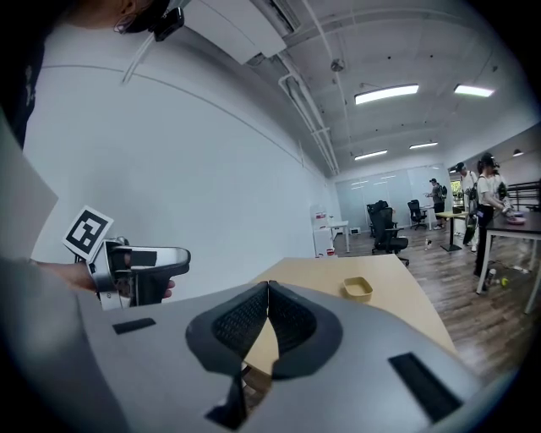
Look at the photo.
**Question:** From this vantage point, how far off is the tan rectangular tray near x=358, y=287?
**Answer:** 0.50 m

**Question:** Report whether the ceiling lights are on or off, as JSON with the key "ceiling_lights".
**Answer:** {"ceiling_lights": "on"}

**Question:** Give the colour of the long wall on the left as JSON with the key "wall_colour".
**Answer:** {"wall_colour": "white"}

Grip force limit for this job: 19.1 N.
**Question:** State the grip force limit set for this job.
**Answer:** The grip force limit is 19.1 N.

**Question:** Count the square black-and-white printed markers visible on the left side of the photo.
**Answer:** One marker

